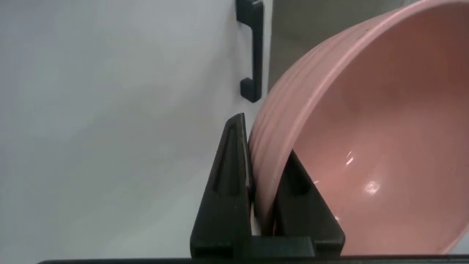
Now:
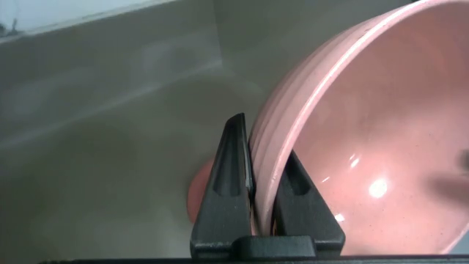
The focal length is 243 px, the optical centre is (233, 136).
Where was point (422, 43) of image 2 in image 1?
moved
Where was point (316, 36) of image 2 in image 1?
out of view
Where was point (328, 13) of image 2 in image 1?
out of view
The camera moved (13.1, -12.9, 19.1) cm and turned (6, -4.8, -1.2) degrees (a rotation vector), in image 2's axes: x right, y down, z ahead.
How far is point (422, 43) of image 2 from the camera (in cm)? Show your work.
Same point in image 1: it moved, so can't triangulate
Depth by eye ≈ 11.6 cm
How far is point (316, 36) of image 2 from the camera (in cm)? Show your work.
Same point in image 1: out of view, so can't triangulate
Depth by eye ≈ 35.3 cm
